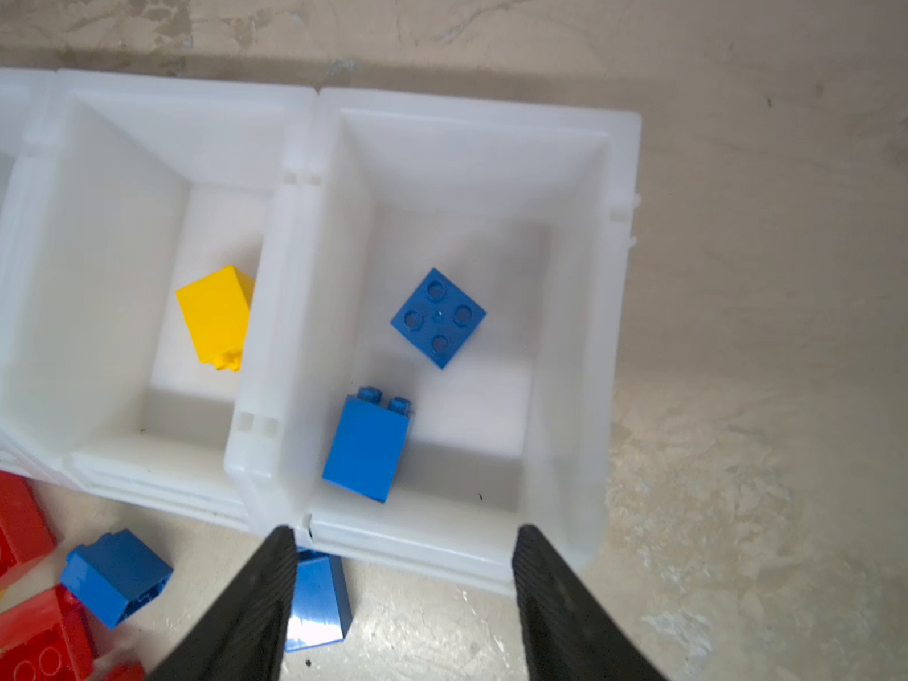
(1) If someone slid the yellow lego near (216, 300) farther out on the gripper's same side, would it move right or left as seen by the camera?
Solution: left
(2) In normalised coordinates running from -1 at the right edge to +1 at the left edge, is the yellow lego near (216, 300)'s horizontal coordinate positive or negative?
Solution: positive
